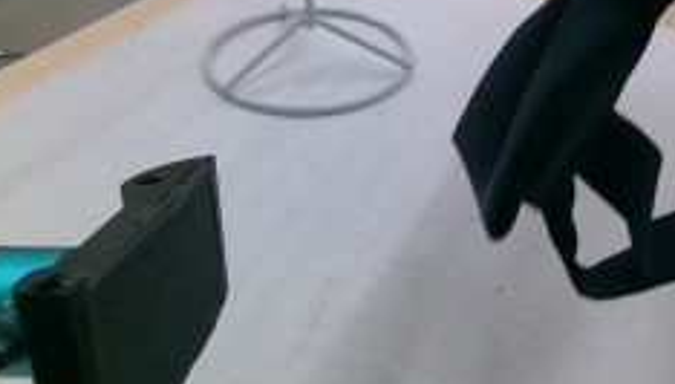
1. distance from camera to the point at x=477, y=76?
Around 39.8 cm.
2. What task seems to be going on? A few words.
handling a dark fabric item near a stand
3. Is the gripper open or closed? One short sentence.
The gripper looks open, though only one jaw is clearly visible.
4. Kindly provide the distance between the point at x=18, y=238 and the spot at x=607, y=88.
Around 27.5 cm.
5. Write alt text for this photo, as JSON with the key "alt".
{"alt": "A dark fabric item with a strap hangs over a white tabletop, with a round grey stand base behind and a black gripper jaw at the left."}
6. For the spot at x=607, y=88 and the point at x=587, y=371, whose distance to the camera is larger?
The point at x=587, y=371.
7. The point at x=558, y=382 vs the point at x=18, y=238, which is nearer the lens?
The point at x=558, y=382.
